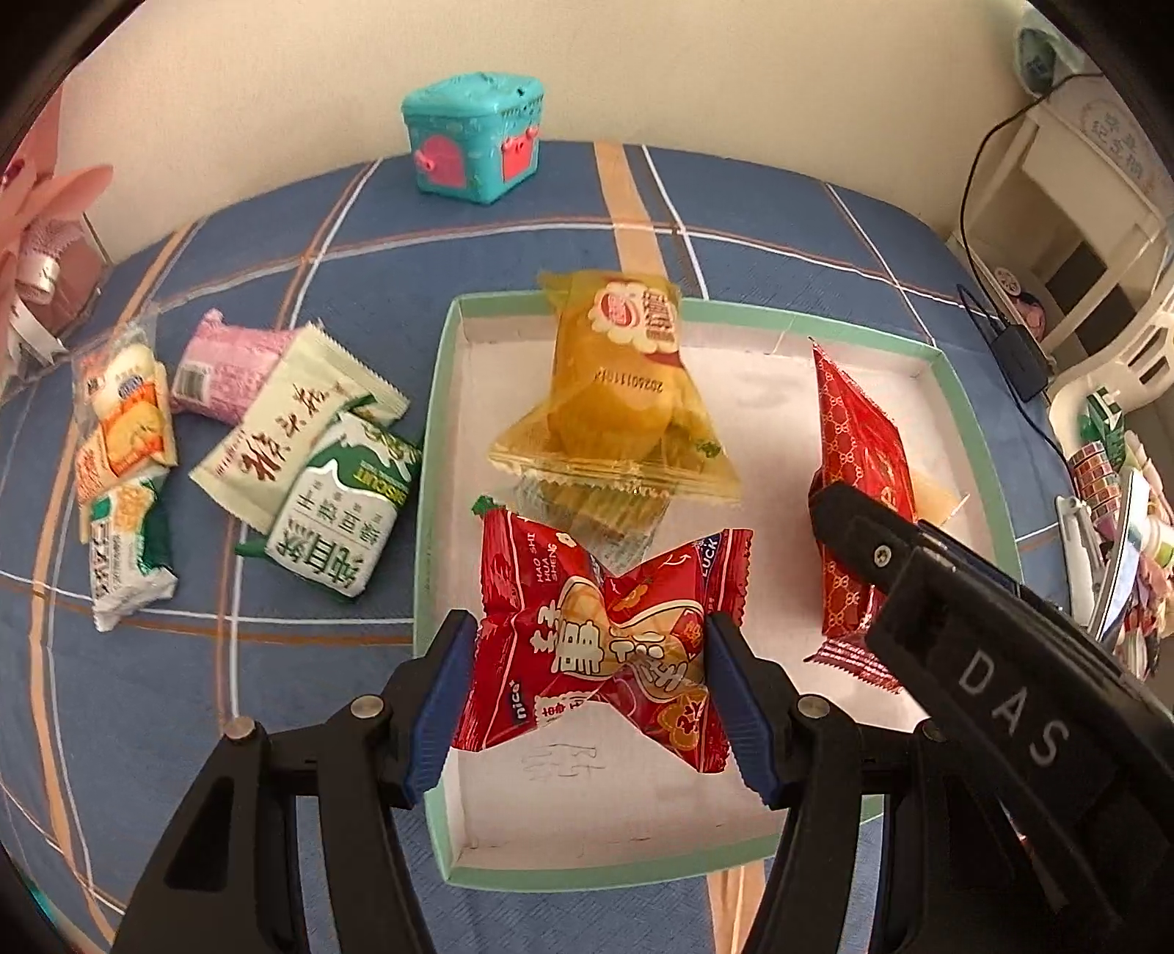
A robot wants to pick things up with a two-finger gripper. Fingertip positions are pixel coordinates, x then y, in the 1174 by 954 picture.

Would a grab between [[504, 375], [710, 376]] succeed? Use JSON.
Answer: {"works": true}

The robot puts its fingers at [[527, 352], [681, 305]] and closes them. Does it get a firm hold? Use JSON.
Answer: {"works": true}

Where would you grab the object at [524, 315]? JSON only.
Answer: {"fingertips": [[490, 390], [718, 368]]}

